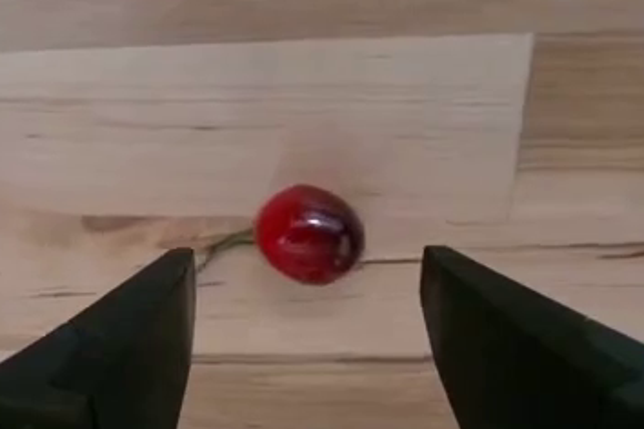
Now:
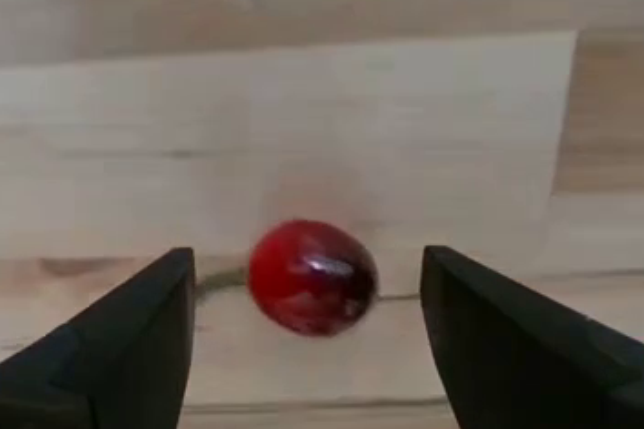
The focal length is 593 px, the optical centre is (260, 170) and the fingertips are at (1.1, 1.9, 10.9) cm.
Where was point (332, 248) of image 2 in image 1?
[326, 208]
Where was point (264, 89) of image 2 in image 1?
[276, 74]
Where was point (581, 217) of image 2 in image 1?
[541, 193]
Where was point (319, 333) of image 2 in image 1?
[316, 283]
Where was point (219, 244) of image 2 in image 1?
[233, 207]
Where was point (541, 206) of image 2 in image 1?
[506, 183]
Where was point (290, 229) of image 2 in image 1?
[292, 192]
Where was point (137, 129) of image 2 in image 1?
[171, 105]
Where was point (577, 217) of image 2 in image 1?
[538, 193]
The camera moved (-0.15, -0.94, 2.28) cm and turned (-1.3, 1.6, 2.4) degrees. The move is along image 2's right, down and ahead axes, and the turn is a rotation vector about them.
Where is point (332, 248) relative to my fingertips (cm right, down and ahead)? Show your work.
Same point in image 1: (326, 208)
Lens distortion: small
With the camera's turn undone = (326, 208) rotated by (1.3, -1.6, -2.4) degrees = (310, 192)
Parallax in y = 192 - 248 = -56 px
Pixels from centre = 192 - 170 = 22 px
Depth = (focal length × move down - pixels from centre × move ahead) / parallax = (593 × (-0.94) - 22 × 2.28) / (-56) = (-557.42 - 50.16) / (-56) = -607.58 / (-56) = 10.8 cm
Right of the camera = (x - centre x) × depth / focal length = (332 - 260) × 10.8 / 593 = 1.3 cm
Down from the camera = (y - centre y) × depth / focal length = (248 - 170) × 10.8 / 593 = 1.4 cm
From the fingertips = (right, down, depth) - fingertips = (1.3, 1.4, 10.8) - (1.1, 1.9, 10.9) = (0.2, -0.5, -0.1) cm
Between the fingers? yes
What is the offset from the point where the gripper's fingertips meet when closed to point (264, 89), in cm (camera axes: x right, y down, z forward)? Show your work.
Same point in image 1: (276, 74)
Lens distortion: small
With the camera's turn undone = (276, 74) rotated by (1.3, -1.6, -2.4) degrees = (255, 60)
Parallax in y = 60 - 89 = -29 px
Pixels from centre = 60 - 170 = -110 px
Depth = (focal length × move down - pixels from centre × move ahead) / parallax = (593 × (-0.94) - (-110) × 2.28) / (-29) = (-557.42 - (-250.8)) / (-29) = -306.62 / (-29) = 10.6 cm
Right of the camera = (x - centre x) × depth / focal length = (264 - 260) × 10.6 / 593 = 0.1 cm
Down from the camera = (y - centre y) × depth / focal length = (89 - 170) × 10.6 / 593 = -1.4 cm
From the fingertips = (right, down, depth) - fingertips = (0.1, -1.4, 10.6) - (1.1, 1.9, 10.9) = (-1.0, -3.3, -0.3) cm
Between the fingers? no
